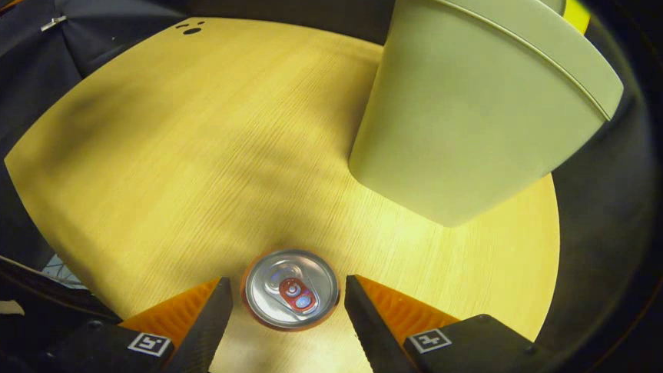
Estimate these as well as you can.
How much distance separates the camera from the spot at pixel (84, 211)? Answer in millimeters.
~195mm.
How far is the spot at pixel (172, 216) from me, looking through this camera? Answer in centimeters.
~22.5cm.
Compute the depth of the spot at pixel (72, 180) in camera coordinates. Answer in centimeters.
~20.9cm.
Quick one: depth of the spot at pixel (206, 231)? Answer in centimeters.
~22.6cm.
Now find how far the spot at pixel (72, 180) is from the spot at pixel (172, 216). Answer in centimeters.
~20.2cm.
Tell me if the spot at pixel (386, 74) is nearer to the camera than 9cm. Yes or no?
No.
